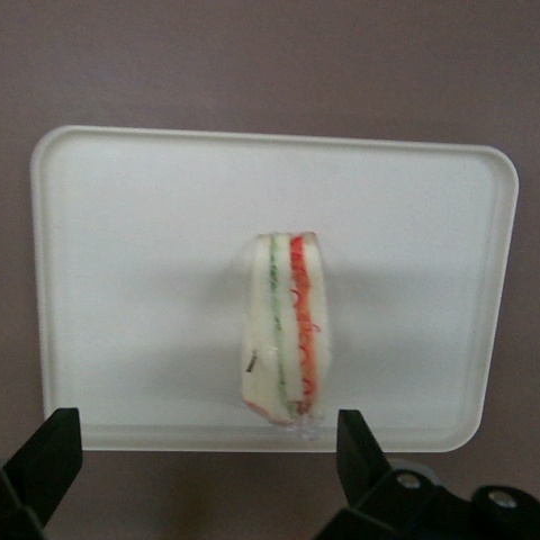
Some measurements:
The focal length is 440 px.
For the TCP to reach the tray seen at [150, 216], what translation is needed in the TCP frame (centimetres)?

The move is 6.2 centimeters to the left, 6.8 centimeters up and 19.5 centimeters forward.

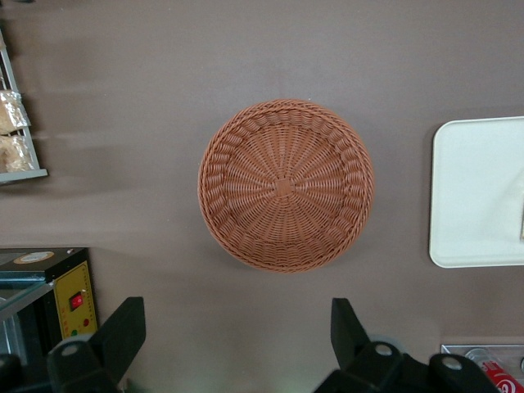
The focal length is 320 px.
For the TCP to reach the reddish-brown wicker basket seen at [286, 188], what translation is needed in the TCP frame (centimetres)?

The move is 5.5 centimeters to the right, 0.6 centimeters up and 41.2 centimeters forward.

